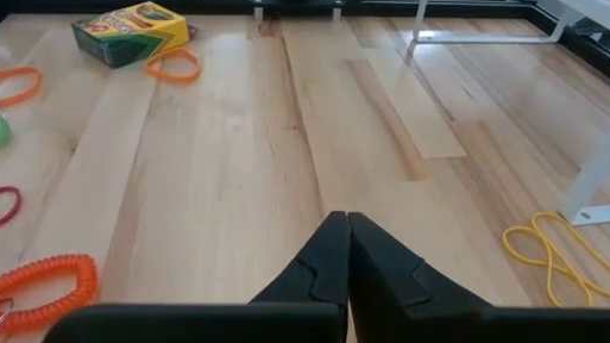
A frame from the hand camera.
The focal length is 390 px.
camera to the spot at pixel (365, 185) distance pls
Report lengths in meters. 0.294 m
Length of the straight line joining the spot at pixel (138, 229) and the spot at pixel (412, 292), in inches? 9.0 in
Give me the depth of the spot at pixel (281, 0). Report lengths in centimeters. 50.7 cm
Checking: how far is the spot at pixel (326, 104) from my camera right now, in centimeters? 37.3 cm
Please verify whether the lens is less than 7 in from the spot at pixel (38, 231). No
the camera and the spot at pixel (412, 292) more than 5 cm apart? Yes
